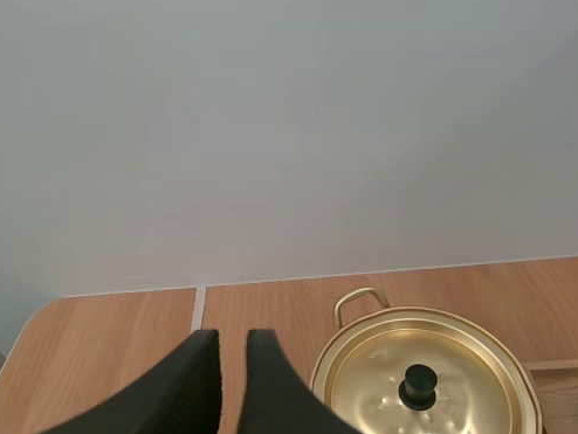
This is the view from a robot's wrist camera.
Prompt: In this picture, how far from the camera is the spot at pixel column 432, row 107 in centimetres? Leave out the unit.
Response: 40.7

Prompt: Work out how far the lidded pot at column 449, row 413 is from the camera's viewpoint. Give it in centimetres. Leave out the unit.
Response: 32.9

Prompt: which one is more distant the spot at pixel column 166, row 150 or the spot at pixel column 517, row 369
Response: spot at pixel column 166, row 150

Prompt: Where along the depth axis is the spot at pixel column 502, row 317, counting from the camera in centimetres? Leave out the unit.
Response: 47.6

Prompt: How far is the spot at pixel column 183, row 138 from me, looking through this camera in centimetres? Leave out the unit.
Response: 42.6

